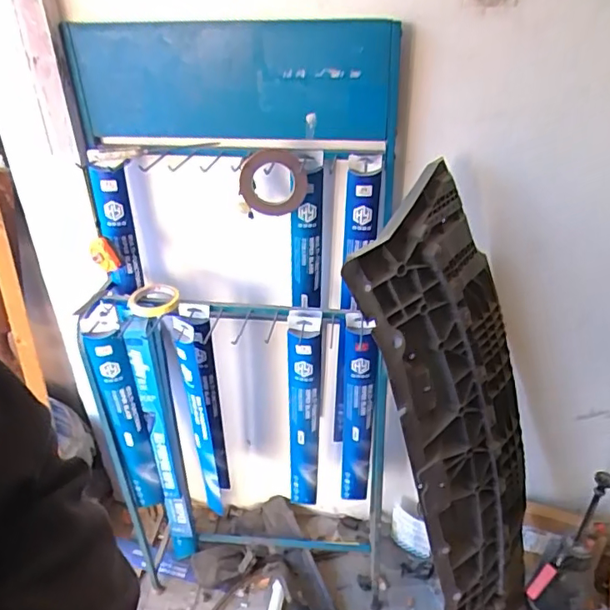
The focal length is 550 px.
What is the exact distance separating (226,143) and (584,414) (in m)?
1.044

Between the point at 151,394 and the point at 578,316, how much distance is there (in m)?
0.986

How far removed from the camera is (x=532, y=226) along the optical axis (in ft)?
4.035

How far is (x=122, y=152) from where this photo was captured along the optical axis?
984mm

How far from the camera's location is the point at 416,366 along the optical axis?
3.380 feet

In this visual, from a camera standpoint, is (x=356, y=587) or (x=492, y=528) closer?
(x=492, y=528)

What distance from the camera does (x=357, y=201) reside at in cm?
103.3

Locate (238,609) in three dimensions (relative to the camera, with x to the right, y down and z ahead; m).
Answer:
(-0.172, 0.790, 1.417)

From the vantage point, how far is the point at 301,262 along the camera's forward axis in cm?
111.6

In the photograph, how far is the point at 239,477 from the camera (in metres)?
1.560

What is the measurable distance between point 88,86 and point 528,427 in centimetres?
127.1

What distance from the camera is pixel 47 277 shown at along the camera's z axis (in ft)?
4.097

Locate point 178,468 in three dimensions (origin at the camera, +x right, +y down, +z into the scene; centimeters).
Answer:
(-30.9, 40.1, 133.6)

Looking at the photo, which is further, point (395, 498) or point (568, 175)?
point (395, 498)

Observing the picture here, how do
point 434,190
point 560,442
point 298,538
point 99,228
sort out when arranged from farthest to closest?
1. point 298,538
2. point 560,442
3. point 99,228
4. point 434,190

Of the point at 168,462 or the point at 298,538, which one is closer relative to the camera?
the point at 168,462

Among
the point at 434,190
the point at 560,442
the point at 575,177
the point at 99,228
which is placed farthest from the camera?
the point at 560,442

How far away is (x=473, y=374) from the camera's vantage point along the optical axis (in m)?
1.093

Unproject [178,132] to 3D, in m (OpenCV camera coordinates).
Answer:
(-0.255, -0.349, 1.103)

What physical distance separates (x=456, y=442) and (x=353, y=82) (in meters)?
0.725

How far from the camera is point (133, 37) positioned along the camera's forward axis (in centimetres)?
93.6

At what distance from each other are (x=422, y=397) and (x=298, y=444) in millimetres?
306

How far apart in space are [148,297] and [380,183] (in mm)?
503
